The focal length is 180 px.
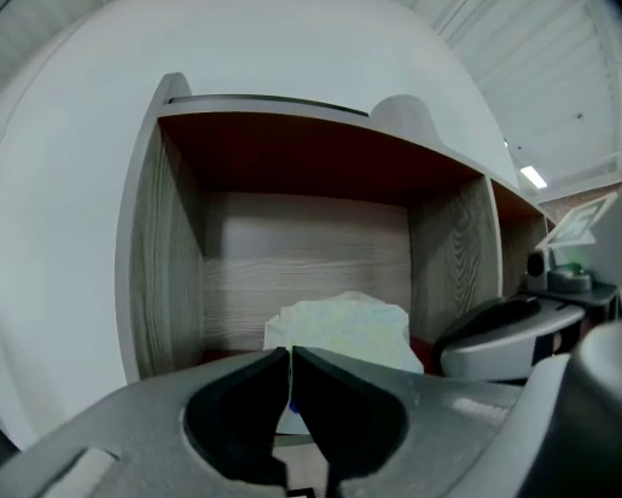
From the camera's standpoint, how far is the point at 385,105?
18.4 cm

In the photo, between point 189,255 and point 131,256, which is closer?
point 131,256

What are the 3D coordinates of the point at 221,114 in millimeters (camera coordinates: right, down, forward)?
(-56, -89, 96)

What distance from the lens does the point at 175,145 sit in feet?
0.370

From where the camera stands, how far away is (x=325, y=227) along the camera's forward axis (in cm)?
24.4

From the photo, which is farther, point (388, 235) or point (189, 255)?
point (388, 235)

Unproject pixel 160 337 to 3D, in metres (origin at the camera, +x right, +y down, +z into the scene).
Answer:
(-0.104, 0.061, 0.094)

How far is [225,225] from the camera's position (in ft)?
0.695

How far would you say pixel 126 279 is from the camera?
7.0cm

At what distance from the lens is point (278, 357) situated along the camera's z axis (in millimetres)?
92

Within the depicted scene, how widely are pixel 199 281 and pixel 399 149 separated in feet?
0.780

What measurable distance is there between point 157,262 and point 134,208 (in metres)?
0.042

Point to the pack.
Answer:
(348, 324)

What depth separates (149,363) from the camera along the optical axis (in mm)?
76

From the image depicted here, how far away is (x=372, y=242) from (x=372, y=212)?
0.149 ft

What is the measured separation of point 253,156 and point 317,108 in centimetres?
7.0

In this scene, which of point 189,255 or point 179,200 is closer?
point 179,200

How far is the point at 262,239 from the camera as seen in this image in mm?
222
